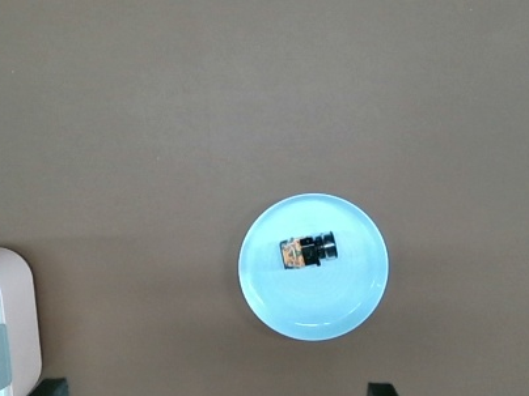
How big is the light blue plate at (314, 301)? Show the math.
Real size: about 18.4 cm
Edge pixels: (260, 319), (365, 214)
Apparent size = sqrt((365 - 260)^2 + (319 - 214)^2) = 148 px
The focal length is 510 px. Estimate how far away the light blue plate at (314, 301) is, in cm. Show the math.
Distance = focal length * real size / apparent size = 510 * 18.4 / 148 = 63.4 cm
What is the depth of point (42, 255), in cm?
64.5
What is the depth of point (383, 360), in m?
0.649
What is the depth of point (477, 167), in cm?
62.9
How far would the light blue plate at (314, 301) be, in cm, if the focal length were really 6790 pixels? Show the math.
Distance = focal length * real size / apparent size = 6790 * 18.4 / 148 = 844.2 cm
